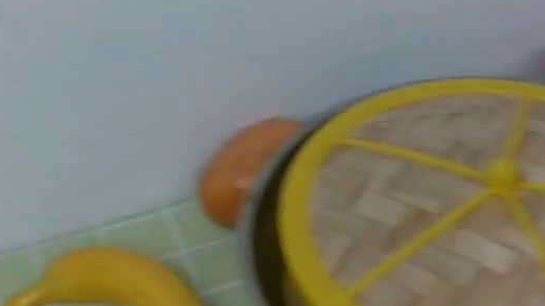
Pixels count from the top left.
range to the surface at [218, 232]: 60 cm.
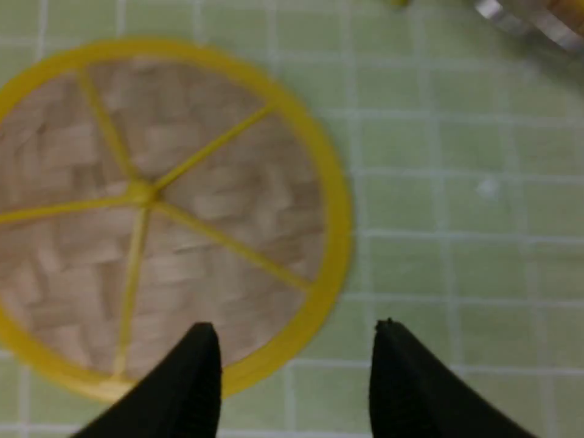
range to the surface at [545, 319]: 30 cm.
